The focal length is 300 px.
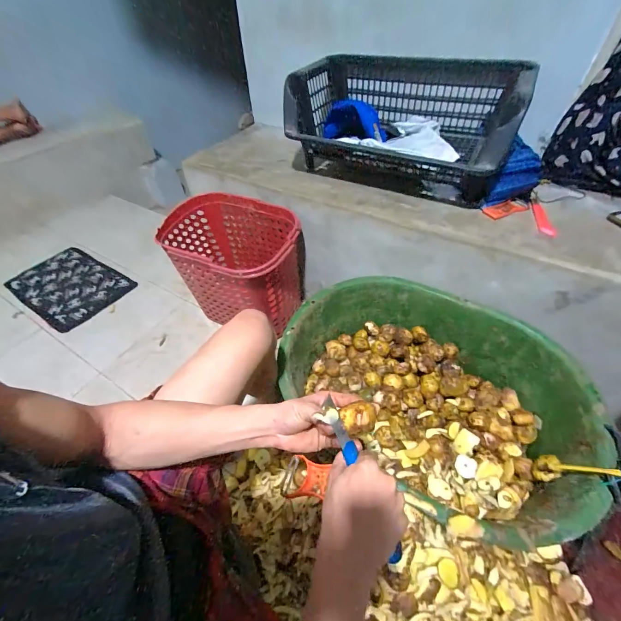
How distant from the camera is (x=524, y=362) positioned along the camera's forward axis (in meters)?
0.790

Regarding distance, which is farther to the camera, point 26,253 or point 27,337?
point 26,253

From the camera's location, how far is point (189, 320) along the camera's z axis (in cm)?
121.9

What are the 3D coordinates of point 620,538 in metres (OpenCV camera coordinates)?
(0.522, 0.384, 0.513)

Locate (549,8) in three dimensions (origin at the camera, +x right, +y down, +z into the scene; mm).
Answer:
(802, -1011, 1022)

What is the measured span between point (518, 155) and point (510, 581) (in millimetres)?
1024

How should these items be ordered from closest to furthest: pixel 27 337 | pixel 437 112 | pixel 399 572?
pixel 399 572, pixel 437 112, pixel 27 337

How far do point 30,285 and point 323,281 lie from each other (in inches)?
53.07

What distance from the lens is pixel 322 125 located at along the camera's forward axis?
985 mm

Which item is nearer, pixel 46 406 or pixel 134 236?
pixel 46 406

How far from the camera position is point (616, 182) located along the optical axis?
0.830 metres

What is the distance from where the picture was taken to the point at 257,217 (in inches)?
41.78

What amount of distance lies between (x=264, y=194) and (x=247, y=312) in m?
0.555

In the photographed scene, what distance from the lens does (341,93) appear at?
3.470ft

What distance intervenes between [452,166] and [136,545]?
903mm

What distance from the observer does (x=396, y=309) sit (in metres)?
0.940

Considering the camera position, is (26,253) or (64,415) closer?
(64,415)

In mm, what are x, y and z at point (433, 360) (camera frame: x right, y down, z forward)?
(351, 141, 867)

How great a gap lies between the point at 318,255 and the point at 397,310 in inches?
12.82

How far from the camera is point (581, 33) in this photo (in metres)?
1.078

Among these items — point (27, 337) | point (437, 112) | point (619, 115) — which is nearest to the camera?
point (619, 115)

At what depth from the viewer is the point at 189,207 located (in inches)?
43.31

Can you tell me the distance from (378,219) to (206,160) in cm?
67.5
